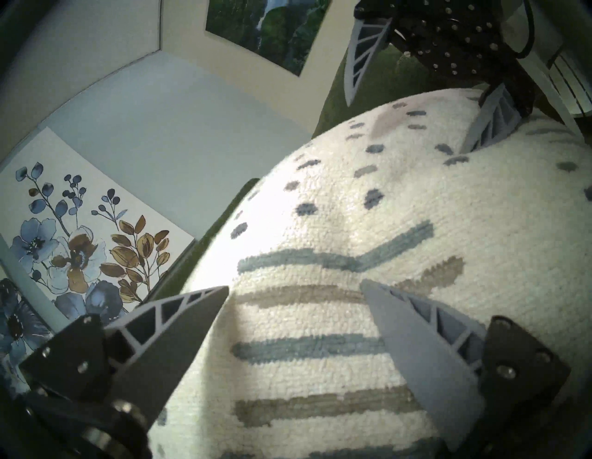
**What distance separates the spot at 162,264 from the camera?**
37.5 inches

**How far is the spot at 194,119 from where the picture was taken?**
54.6 inches

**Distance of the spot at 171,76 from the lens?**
58.8 inches

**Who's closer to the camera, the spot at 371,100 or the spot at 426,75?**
the spot at 426,75

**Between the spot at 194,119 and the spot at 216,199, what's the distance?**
24.7 inches

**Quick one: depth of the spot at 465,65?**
5.5 inches

